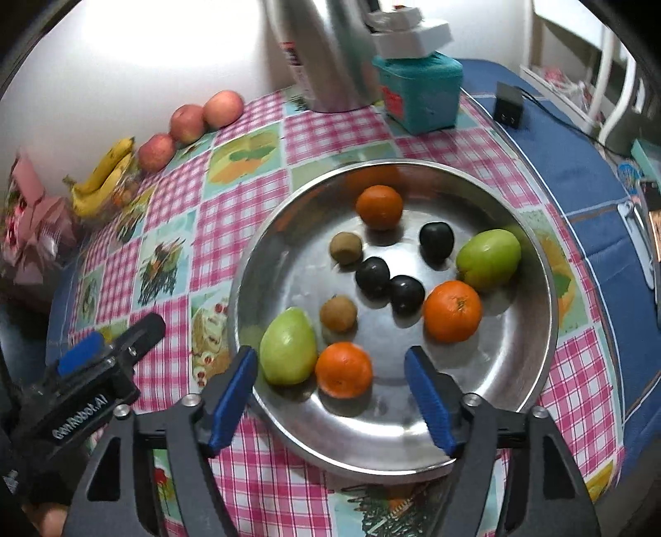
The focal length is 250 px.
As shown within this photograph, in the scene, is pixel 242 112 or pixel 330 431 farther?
pixel 242 112

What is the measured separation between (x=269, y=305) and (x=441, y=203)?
16.4 centimetres

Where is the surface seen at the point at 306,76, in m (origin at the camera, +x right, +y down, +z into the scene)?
(-0.030, -0.266, 0.243)

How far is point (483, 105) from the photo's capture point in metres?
0.238

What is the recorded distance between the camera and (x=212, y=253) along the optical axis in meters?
0.247

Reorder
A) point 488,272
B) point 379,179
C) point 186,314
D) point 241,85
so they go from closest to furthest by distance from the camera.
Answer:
point 488,272
point 379,179
point 186,314
point 241,85

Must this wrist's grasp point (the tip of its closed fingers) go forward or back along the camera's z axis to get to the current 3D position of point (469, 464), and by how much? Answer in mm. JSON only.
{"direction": "back", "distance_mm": 84}

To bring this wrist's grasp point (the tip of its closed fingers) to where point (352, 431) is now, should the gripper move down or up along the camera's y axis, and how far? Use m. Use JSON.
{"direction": "down", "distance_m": 0.064}

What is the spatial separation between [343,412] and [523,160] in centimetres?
30.7

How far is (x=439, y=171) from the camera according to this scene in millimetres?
176

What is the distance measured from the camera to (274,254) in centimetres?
20.2

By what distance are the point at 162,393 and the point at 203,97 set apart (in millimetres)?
493

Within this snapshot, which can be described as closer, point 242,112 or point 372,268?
point 372,268

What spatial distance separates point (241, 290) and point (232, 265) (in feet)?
0.205

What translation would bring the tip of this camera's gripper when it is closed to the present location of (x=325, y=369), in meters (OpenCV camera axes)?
(-0.004, 0.015, 0.019)

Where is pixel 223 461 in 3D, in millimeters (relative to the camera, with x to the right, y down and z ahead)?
(-91, 152, 165)

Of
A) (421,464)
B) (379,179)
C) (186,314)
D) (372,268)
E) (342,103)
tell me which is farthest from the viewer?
(342,103)

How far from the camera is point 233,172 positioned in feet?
0.945

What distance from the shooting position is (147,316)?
12.1 cm

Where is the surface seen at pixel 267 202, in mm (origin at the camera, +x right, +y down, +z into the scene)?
(-65, -86, 251)

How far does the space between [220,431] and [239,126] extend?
0.424 meters

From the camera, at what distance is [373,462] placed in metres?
0.124

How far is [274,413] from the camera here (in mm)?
146

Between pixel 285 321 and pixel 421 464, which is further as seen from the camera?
pixel 285 321

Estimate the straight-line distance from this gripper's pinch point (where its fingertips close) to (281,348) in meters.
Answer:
0.042

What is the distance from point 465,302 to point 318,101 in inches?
12.24

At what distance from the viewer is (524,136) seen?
204mm
